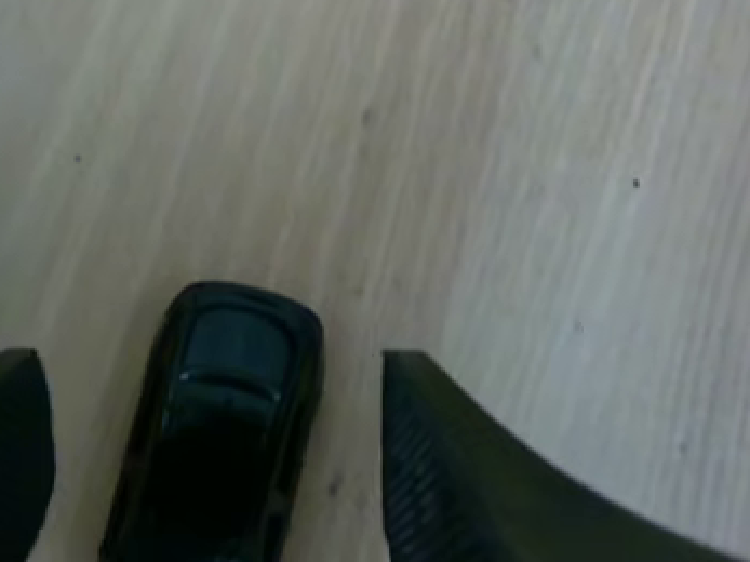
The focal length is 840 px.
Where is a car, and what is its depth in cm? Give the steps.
Location: (234, 370)
Edge pixels: (124, 458), (292, 500)
Size in the image = sqrt((292 - 124)^2 + (500 - 458)^2) = 173 px
Physical size: about 2.7 cm
Depth = focal length * physical size / size in the image = 840 * 2.7 / 173 = 13.1 cm
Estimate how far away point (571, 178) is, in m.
0.16
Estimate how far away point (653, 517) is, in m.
0.15
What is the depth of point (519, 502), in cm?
7.9
